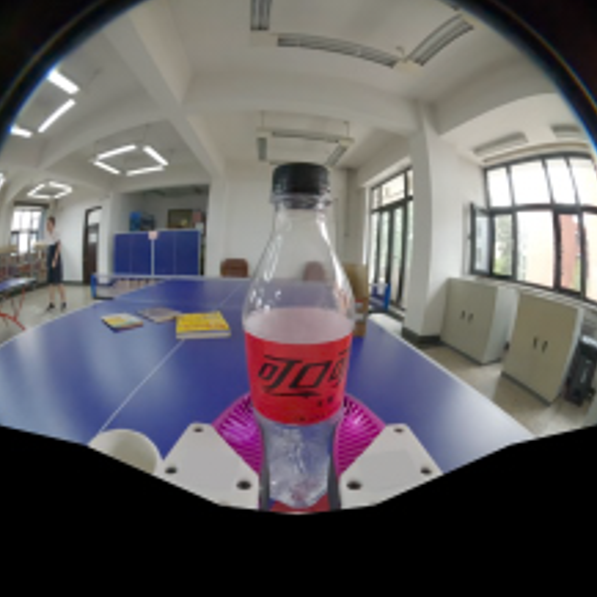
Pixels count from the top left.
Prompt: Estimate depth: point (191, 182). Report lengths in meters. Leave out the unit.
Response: 5.81

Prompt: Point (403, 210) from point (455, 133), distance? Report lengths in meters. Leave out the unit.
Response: 2.20

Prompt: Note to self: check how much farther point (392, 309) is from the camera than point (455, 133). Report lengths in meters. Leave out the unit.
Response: 2.39

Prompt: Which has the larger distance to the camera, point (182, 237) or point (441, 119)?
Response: point (182, 237)

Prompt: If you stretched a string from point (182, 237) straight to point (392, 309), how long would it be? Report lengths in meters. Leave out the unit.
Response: 5.46

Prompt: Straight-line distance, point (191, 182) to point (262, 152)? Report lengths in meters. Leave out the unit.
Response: 2.79

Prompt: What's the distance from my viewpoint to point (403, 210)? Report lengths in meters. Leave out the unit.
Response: 4.29

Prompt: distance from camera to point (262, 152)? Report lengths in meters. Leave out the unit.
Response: 4.30

